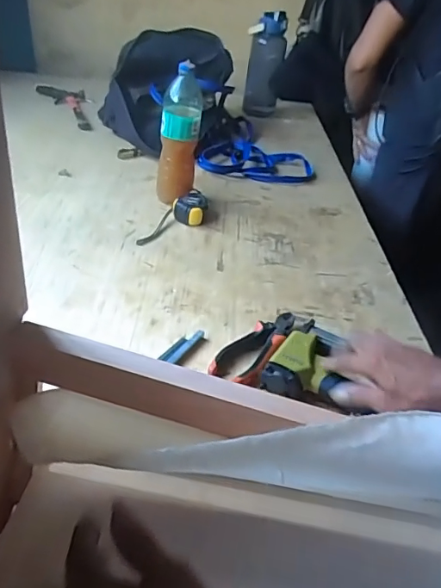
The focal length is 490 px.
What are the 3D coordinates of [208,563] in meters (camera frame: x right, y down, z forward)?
(-0.011, 0.227, 0.430)

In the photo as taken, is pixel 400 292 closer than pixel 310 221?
Yes

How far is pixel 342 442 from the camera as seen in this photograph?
40.3 cm

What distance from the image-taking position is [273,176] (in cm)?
121.0

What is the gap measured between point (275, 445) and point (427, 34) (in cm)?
102.2

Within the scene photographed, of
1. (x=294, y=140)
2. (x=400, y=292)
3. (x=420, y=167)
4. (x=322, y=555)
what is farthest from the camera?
(x=294, y=140)

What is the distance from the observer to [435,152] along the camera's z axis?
114.3cm

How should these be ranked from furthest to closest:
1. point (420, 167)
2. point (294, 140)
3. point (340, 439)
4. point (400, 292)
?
point (294, 140)
point (420, 167)
point (400, 292)
point (340, 439)

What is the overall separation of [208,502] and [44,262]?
51.2 centimetres

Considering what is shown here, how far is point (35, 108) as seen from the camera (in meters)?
1.471

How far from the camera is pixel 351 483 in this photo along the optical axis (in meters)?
0.410

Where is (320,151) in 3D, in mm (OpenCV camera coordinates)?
(303, -435, 1471)

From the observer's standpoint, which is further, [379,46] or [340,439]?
[379,46]

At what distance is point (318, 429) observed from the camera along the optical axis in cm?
40.1

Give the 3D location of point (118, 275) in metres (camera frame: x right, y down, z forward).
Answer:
(-0.173, -0.031, 0.815)

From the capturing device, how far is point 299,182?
47.42 inches

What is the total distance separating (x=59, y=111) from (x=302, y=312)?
1.093m

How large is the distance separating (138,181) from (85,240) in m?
0.293

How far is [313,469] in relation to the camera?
1.312ft

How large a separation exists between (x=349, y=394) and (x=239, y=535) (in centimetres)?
21.0

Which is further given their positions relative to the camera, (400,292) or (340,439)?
(400,292)

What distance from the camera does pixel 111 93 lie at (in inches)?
52.50

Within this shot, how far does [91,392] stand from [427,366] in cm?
34.3
